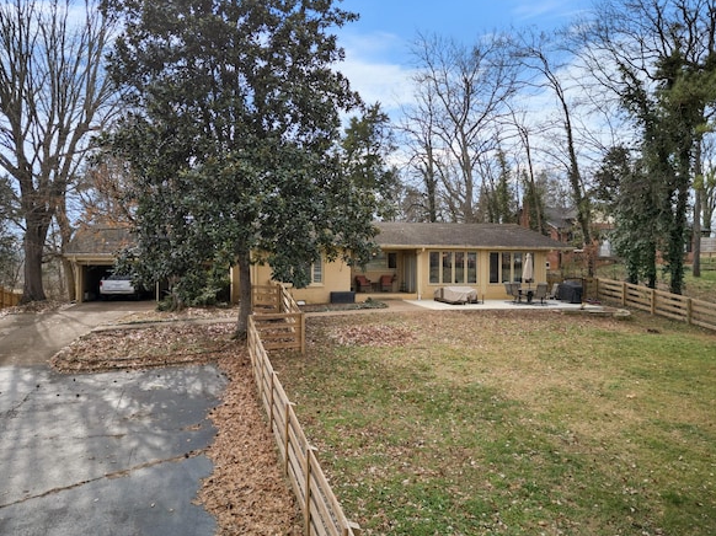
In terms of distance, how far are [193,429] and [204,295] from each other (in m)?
11.6

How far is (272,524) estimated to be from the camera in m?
4.43

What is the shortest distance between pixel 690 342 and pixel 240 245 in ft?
43.6

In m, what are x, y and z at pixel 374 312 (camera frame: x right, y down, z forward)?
(0.62, 1.67, 16.31)

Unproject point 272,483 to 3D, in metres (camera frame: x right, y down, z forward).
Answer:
(-0.99, 2.51, 5.15)

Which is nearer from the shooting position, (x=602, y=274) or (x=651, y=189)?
(x=651, y=189)

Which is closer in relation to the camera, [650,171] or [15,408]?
[15,408]

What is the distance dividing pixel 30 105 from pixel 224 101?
43.6ft

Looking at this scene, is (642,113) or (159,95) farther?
(642,113)

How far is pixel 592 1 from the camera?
799 inches

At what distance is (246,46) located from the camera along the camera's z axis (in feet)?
36.5

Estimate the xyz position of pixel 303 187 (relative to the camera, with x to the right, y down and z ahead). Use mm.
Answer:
(-1391, -2054, 11149)

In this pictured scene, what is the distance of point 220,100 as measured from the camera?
11187 mm

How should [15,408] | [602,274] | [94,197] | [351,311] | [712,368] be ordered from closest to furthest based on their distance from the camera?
[15,408]
[712,368]
[351,311]
[94,197]
[602,274]

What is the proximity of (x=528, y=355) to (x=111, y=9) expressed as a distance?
14.2 meters

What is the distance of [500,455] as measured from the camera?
587 cm

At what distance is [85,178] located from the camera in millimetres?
19953

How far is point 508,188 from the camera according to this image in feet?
118

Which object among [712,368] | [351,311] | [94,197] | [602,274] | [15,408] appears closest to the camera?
[15,408]

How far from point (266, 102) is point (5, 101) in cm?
1390

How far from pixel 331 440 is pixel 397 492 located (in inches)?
59.2

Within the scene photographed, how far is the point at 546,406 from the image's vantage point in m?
7.71

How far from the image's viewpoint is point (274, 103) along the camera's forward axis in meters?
11.5
